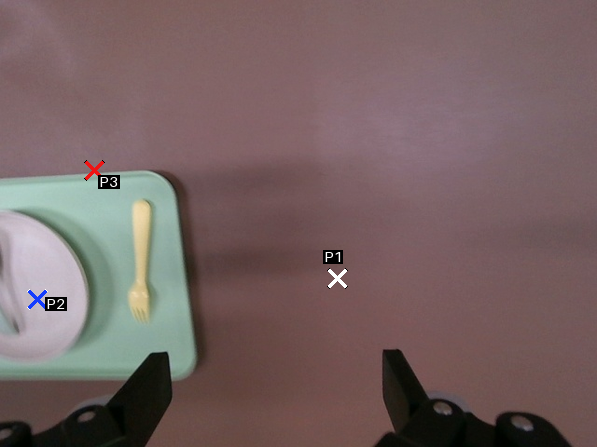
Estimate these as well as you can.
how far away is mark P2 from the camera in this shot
18.5 in
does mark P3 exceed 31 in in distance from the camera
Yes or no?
no
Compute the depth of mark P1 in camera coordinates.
16.8 in
